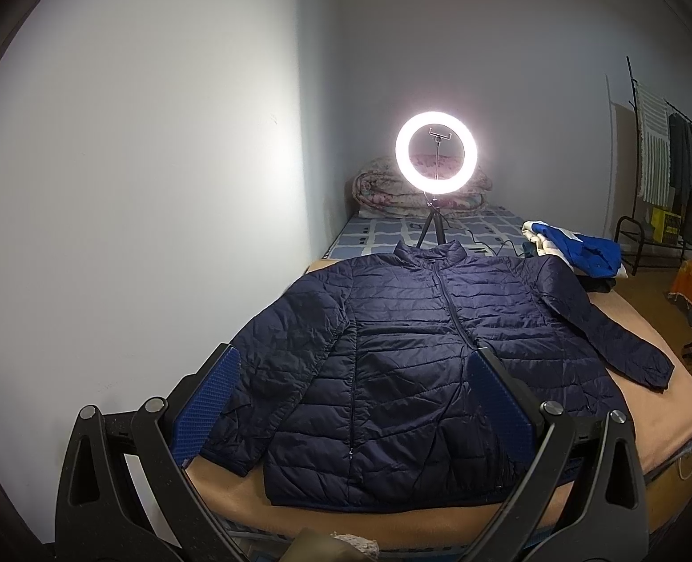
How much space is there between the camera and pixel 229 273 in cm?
45.5

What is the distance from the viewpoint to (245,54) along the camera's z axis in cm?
39.3

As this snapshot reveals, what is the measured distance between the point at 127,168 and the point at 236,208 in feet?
0.840

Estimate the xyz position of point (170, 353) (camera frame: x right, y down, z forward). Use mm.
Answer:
(-236, 100, 305)

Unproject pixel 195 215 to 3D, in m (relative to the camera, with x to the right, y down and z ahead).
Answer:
(-0.226, -0.096, 0.355)

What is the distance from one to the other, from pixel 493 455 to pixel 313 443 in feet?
0.729

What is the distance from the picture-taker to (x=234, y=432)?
0.318 m

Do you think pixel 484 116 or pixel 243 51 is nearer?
pixel 243 51

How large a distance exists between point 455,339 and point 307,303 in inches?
12.56

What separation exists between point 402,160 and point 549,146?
1614 millimetres

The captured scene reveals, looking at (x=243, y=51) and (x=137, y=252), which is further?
(x=243, y=51)

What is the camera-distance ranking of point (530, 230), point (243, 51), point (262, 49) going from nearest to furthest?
point (243, 51) < point (262, 49) < point (530, 230)

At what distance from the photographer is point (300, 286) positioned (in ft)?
2.228

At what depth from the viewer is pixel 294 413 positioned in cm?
35.4

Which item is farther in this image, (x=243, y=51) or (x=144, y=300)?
(x=243, y=51)

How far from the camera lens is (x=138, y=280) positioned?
0.254m

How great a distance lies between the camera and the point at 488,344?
0.403 meters

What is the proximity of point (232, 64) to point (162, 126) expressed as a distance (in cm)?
23.9

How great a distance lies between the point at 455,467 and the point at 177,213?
0.478 m

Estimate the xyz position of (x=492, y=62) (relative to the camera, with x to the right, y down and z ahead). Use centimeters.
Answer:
(102.3, -150.6, 122.5)

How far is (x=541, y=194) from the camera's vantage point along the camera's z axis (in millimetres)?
1599

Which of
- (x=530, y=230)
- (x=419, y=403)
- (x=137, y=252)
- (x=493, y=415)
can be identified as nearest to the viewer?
(x=493, y=415)

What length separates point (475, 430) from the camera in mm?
267
